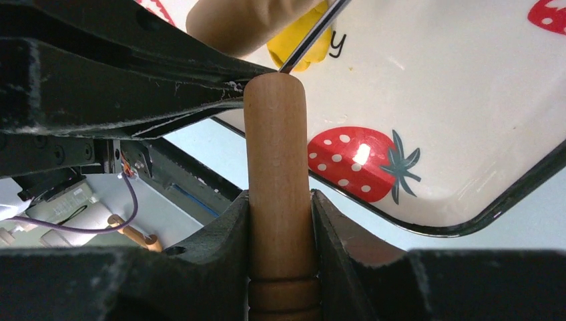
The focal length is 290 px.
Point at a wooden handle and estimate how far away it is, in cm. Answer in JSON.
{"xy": [284, 289], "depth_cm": 10.1}
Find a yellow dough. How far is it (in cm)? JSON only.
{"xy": [281, 45], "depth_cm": 19.0}
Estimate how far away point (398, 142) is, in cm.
19.0
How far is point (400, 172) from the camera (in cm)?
20.2
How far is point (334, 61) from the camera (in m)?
0.181
